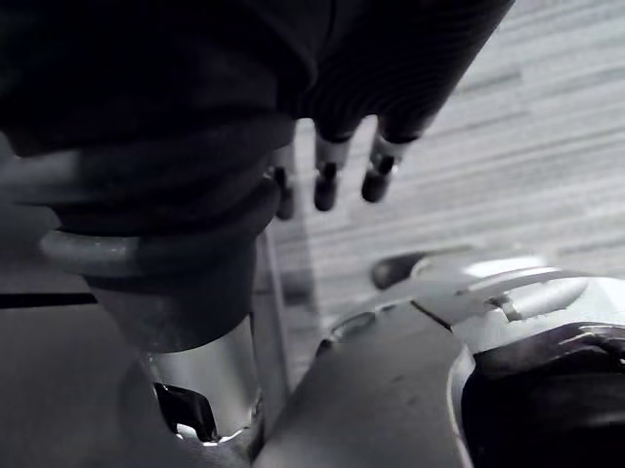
Which lies at a shorter distance from the camera: point 241,282 or point 383,229?
Point 241,282
How far apart are point 385,139 and point 489,122 in real space, point to point? Report lengths in m.
~0.510 metres
Quick one: point 219,396 nearer the lens than point 302,292? Return a boolean.
True
what depth is point 489,122 at
Report lengths in m.
~0.519 metres
How far is point 499,76 from where the picture was taken? Report lengths in m.
~0.521 metres
